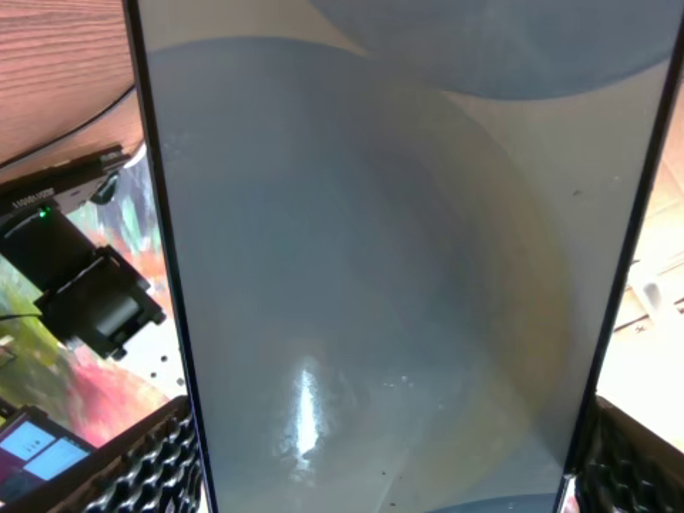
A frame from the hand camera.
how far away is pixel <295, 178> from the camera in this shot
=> 0.073 m
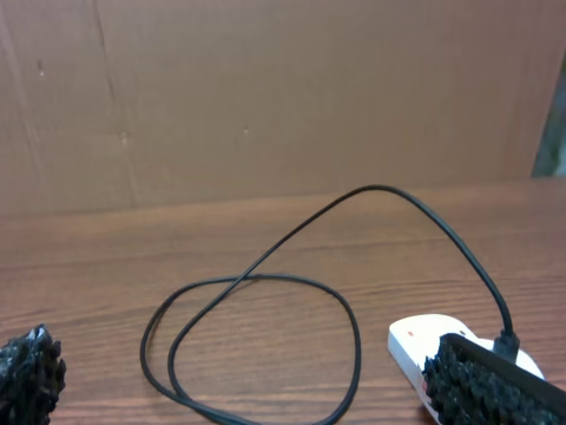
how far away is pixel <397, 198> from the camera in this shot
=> 0.609 m
